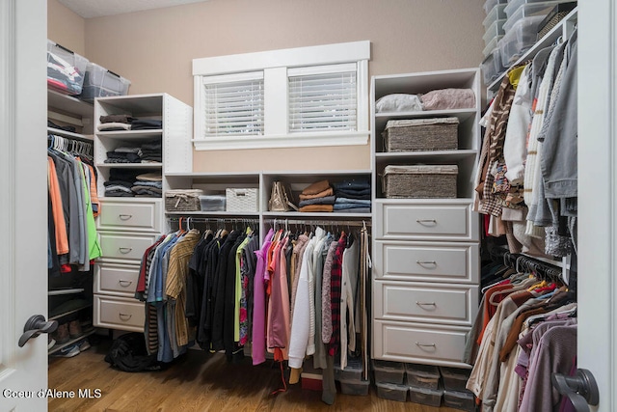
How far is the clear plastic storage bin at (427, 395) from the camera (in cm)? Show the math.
Edge pixels: (409, 395), (441, 398)
Real size ~ 21.3 cm
Size in the image = sqrt((441 - 409)**2 + (398 - 395)**2) = 32 px
Focal length ~ 290 px
Distance from the camera = focal length * real size / size in the image = 290 * 21.3 / 32 = 193.0 cm
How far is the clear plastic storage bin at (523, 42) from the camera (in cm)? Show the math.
Edge pixels: (501, 59), (544, 16)
Real size ~ 31.4 cm
Size in the image = sqrt((544 - 501)**2 + (59 - 16)**2) = 61 px
Distance from the camera = focal length * real size / size in the image = 290 * 31.4 / 61 = 149.3 cm
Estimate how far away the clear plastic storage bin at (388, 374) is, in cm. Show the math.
Edge pixels: (373, 372), (405, 372)
Real size ~ 21.7 cm
Size in the image = 405 - 373 = 32 px
Distance from the camera = focal length * real size / size in the image = 290 * 21.7 / 32 = 196.7 cm
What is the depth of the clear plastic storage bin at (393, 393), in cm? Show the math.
Edge pixels: (376, 390), (407, 394)
Real size ~ 21.2 cm
Size in the image = sqrt((407 - 376)**2 + (394 - 390)**2) = 31 px
Distance from the camera = focal length * real size / size in the image = 290 * 21.2 / 31 = 198.3 cm
